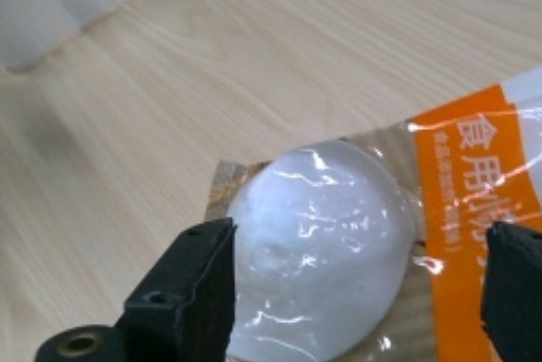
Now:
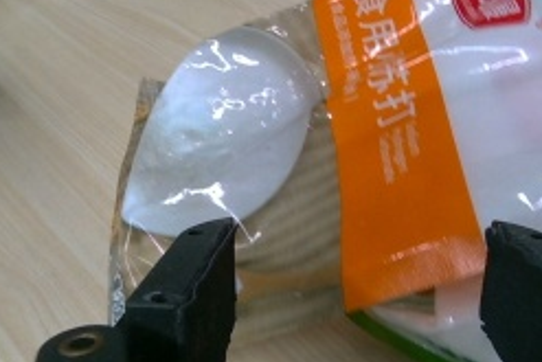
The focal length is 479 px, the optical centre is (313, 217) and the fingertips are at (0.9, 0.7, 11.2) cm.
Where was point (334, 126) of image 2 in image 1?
[432, 275]
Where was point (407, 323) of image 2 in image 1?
out of view
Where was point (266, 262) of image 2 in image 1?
out of view
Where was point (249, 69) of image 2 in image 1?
[341, 187]
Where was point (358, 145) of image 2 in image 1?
[459, 304]
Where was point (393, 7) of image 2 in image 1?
[500, 144]
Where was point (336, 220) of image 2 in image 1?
out of view
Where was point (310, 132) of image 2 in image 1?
[406, 277]
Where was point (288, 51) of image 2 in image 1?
[385, 175]
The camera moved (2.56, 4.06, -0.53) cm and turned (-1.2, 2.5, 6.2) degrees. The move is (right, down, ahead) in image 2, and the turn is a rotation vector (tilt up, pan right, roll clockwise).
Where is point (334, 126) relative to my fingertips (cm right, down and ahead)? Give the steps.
Match in image 1: (432, 275)
Lens distortion: small
Without the rotation = (432, 275) rotated by (1.2, -2.5, -6.2) degrees = (415, 252)
Parallax in y = 252 − 126 = 126 px
Pixels from centre = 252 − 217 = 35 px
Depth = (focal length × move down − pixels from centre × move ahead) ÷ parallax = (479 × 4.06 − 35 × (-0.53)) ÷ 126 = (1944.74 − (-18.55)) ÷ 126 = 1963.29 ÷ 126 = 15.6 cm
Right of the camera = (x − centre x) × depth ÷ focal length = (334 − 313) × 15.6 ÷ 479 = 0.7 cm
Down from the camera = (y − centre y) × depth ÷ focal length = (126 − 217) × 15.6 ÷ 479 = -3.0 cm
Offset = (right, down, depth) − fingertips = (0.7, -3.0, 15.6) − (0.9, 0.7, 11.2) = (-0.2, -3.7, 4.4) cm
Is that point where the fingertips would close? no
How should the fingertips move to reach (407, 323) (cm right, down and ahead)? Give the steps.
Match in image 1: out of view, so can't triangulate
Depth ≈ 13.1 cm
Right of the camera = (x − centre x) × depth ÷ focal length = (407 − 313) × 13.1 ÷ 479 = 2.6 cm
Down from the camera = (y − centre y) × depth ÷ focal length = (323 − 217) × 13.1 ÷ 479 = 2.9 cm
Offset = (right, down, depth) − fingertips = (2.6, 2.9, 13.1) − (0.9, 0.7, 11.2) = (1.7, 2.2, 1.9) cm
Is that point where the fingertips would close? no
